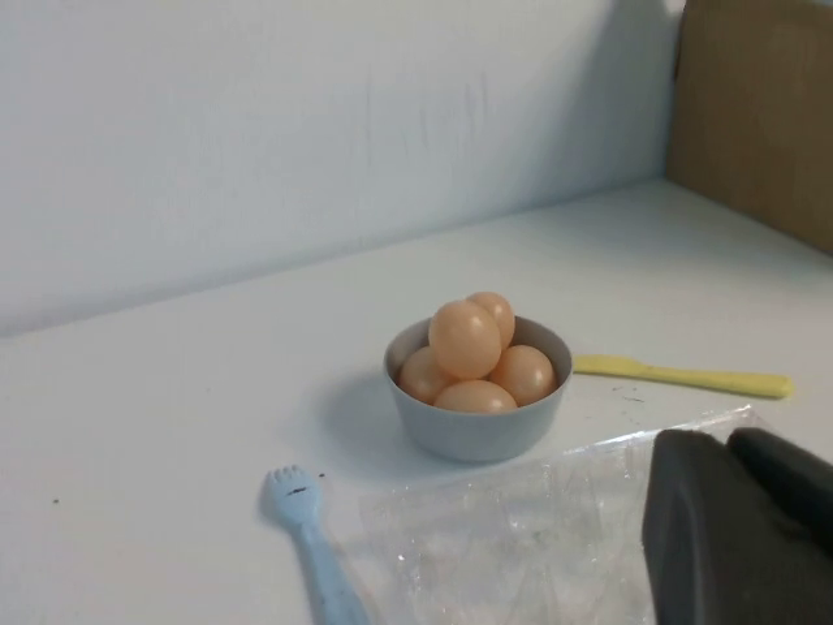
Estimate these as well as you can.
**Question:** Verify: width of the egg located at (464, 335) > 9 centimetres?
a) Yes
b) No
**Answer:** b) No

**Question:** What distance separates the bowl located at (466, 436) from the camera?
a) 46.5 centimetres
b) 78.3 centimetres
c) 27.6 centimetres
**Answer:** a) 46.5 centimetres

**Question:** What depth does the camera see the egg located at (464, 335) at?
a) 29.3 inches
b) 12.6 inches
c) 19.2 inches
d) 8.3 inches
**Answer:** c) 19.2 inches

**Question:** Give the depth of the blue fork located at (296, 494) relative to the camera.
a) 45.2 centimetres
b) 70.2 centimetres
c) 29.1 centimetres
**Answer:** a) 45.2 centimetres

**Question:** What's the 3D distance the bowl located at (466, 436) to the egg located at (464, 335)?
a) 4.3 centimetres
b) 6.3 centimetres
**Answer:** b) 6.3 centimetres

